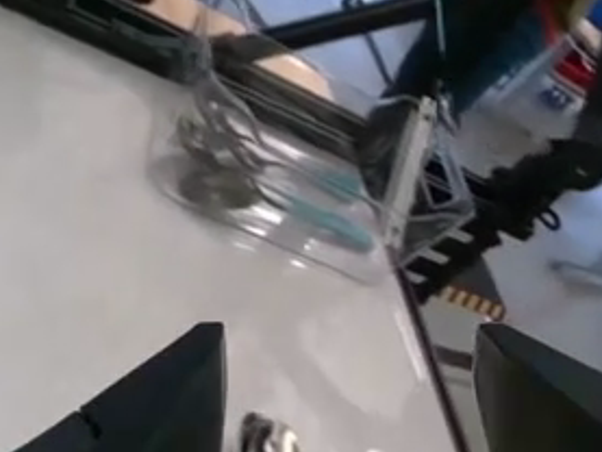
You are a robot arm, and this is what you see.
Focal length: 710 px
depth at the spot at pixel 394,442 = 51.1 cm
the spot at pixel 38,355 depth from viewpoint = 38.2 cm
the spot at pixel 507,450 distance to camera = 9.3 cm
camera depth of the spot at pixel 122,22 = 63.9 cm
more distant of the spot at pixel 364,229 / the spot at pixel 272,390 = The spot at pixel 364,229
the spot at pixel 187,248 distance from viewpoint = 51.6 cm
point-to-point distance the spot at pixel 272,390–the spot at pixel 38,355 = 16.0 cm
range the spot at pixel 187,248 to the spot at pixel 122,22 = 25.0 cm
